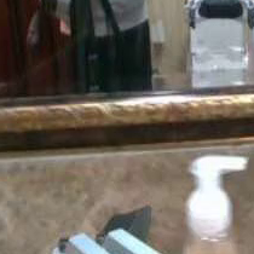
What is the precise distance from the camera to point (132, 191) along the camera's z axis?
0.454 metres

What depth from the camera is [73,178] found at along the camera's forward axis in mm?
466

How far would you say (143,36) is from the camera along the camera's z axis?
4.584 feet

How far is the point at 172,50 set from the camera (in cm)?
254.2

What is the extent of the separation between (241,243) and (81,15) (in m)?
1.016

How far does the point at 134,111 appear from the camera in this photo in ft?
1.389

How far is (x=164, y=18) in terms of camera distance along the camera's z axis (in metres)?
2.506

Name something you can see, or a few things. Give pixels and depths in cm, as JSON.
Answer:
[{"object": "soap pump bottle", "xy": [209, 200], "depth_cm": 33.4}]

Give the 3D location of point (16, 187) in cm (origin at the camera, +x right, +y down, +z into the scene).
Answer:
(-11.8, 4.8, 48.3)

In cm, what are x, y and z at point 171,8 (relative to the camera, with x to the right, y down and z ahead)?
(28.2, -56.9, 248.3)

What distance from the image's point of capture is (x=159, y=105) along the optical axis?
41.6cm

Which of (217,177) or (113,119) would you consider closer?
(217,177)

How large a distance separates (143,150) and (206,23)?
0.982ft

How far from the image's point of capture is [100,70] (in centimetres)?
140.5

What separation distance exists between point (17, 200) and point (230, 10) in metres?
0.401

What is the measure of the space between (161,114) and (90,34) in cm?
98.6
